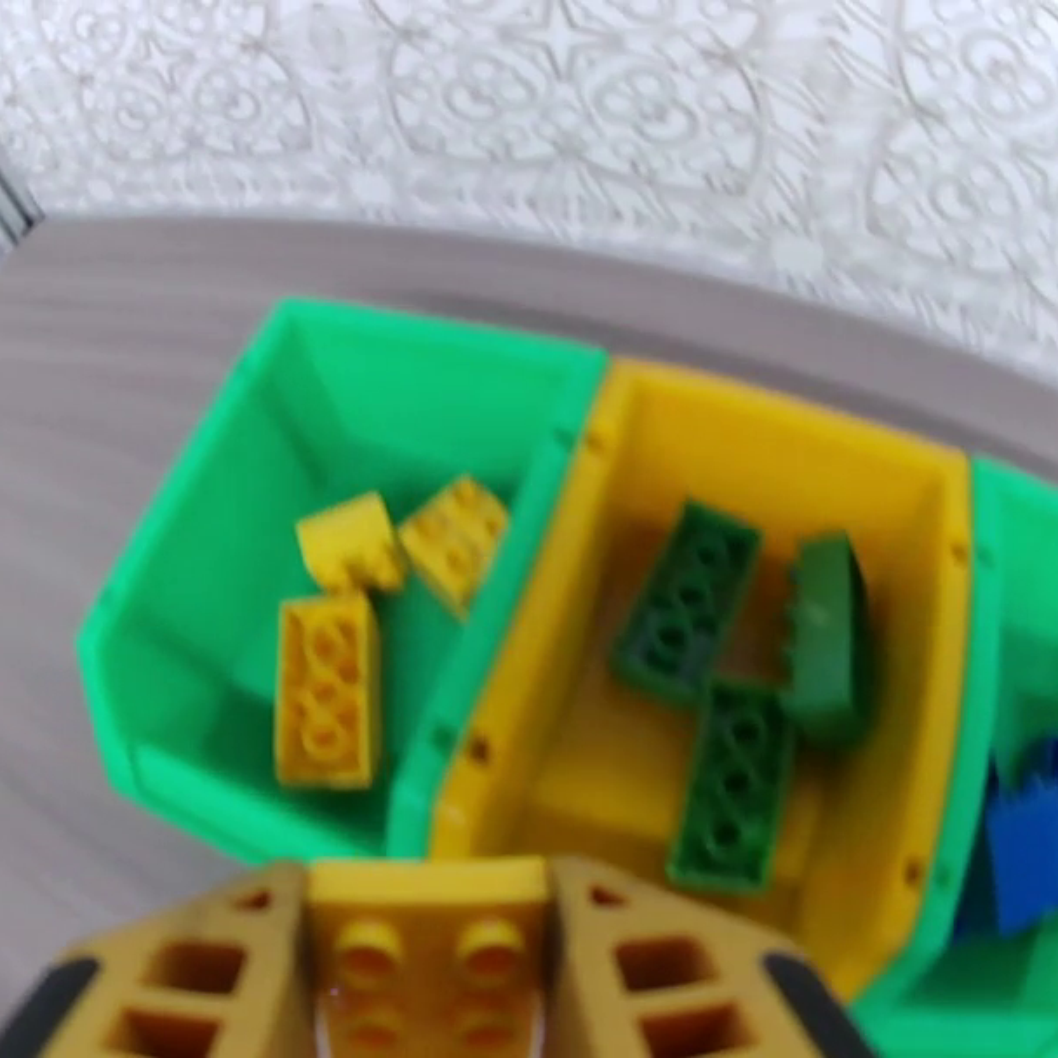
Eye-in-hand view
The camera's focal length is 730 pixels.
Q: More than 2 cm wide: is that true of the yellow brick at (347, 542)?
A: Yes
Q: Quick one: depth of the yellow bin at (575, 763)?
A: 23.0 cm
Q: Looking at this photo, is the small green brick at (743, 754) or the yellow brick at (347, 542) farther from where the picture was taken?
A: The yellow brick
